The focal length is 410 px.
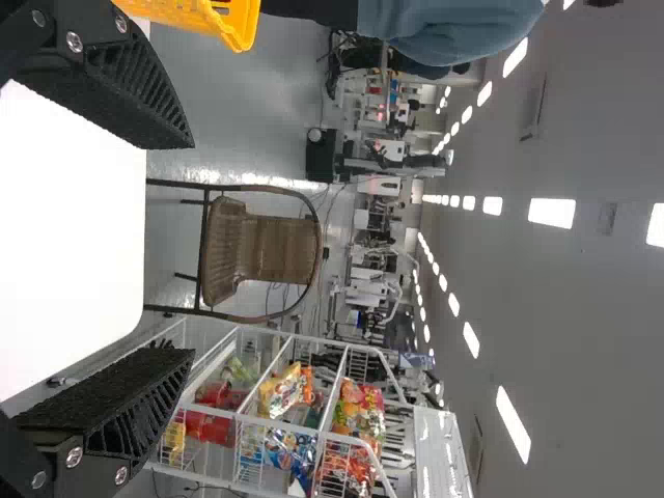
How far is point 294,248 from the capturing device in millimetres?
1947

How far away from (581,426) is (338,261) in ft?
17.381

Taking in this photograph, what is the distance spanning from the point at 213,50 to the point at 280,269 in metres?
1.285

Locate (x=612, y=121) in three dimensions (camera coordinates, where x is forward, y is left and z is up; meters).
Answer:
(3.386, -2.307, 1.045)

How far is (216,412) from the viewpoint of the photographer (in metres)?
1.302

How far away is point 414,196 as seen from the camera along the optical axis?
9.146m

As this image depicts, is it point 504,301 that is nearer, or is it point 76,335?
point 76,335

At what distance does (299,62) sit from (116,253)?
12.390ft

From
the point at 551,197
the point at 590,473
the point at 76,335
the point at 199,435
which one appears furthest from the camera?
the point at 551,197

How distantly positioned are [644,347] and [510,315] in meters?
2.687

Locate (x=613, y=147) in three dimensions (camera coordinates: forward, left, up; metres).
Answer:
(3.319, -2.270, 0.811)

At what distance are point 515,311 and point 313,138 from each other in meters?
3.303

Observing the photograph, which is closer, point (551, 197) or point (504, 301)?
point (551, 197)

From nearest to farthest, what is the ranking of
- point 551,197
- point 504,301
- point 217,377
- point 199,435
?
point 199,435, point 217,377, point 551,197, point 504,301

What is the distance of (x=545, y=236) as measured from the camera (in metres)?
4.518

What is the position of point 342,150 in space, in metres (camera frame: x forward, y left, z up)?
(5.138, -0.078, 1.202)

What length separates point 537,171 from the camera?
16.324ft

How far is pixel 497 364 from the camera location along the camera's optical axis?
558.9 centimetres

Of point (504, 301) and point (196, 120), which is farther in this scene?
point (504, 301)

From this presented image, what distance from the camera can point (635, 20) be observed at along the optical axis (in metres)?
3.225

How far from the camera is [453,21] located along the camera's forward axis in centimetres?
141.9

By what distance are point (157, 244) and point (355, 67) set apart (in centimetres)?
433.0

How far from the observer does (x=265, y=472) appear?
1.380 metres
